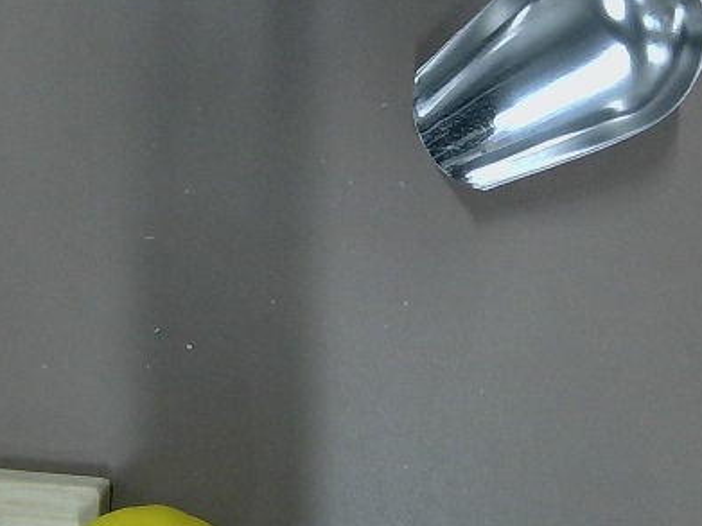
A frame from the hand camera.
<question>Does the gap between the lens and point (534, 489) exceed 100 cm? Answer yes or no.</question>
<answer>No.</answer>
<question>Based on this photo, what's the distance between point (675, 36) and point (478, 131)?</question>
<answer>~10.3 cm.</answer>
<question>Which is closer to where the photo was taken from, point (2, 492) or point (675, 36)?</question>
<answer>Point (675, 36).</answer>
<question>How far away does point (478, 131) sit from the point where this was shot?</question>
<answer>~41.4 cm.</answer>
